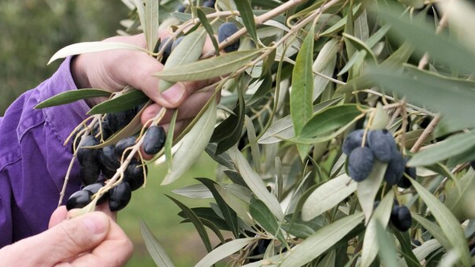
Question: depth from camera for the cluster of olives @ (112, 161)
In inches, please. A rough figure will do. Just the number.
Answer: 32

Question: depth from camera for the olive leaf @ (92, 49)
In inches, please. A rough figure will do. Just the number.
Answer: 30

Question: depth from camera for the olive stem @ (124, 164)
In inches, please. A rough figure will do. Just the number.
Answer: 30

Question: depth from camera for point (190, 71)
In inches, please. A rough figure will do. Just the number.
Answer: 29

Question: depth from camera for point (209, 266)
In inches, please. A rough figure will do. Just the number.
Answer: 32

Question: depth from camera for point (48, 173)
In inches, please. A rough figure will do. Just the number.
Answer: 39

